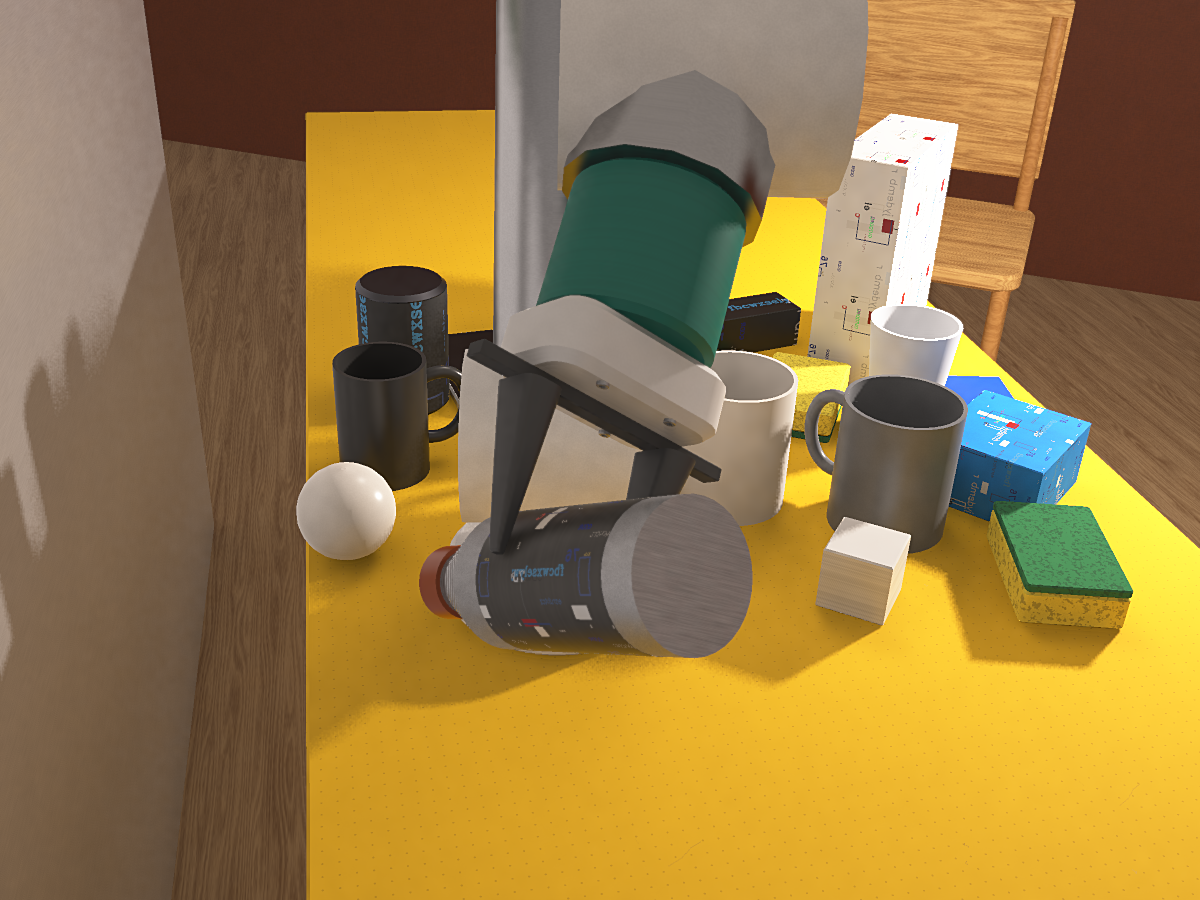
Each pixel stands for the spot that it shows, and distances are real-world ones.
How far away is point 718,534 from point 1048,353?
2776 millimetres

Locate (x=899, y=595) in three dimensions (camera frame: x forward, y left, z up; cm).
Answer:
(85.0, -20.3, -9.9)

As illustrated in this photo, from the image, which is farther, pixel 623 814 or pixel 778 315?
pixel 778 315

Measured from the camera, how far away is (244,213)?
142.84 inches

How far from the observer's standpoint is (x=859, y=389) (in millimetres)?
911

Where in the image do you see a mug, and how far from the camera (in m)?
[388, 410], 0.910 m

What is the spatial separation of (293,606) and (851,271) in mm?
1230

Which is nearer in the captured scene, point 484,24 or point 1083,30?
point 1083,30

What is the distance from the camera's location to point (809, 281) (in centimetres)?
135.1

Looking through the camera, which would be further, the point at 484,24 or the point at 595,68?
the point at 484,24

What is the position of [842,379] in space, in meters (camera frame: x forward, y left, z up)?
(1.077, -0.209, 0.061)

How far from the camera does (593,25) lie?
473 mm

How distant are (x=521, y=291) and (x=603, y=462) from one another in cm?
11.0

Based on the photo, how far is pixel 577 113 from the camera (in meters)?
0.49

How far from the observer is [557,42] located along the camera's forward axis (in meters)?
0.68

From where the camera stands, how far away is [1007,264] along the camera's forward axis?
2.17 metres

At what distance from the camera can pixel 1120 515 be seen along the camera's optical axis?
95.2 cm

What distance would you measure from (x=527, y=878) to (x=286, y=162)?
3.76 metres
